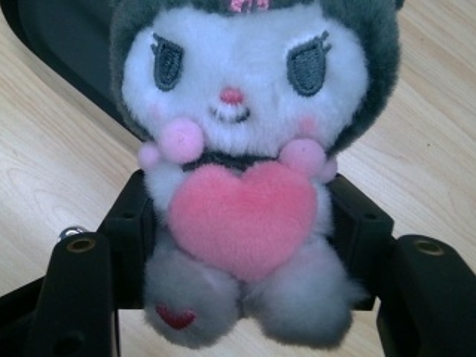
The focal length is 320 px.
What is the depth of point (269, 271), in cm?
7.5
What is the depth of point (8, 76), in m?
0.281
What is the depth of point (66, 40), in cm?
28.2
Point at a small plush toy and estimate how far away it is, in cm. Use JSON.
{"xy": [253, 81], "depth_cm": 7.3}
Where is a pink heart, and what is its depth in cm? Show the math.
Pixel: (240, 220)
Endpoints: (184, 183), (301, 241)
Size in the image = √((301 − 184)² + (241 − 183)²) = 131 px
Actual size ≈ 3.1 cm
Distance = focal length × actual size / size in the image = 320 × 3.1 / 131 = 7.6 cm
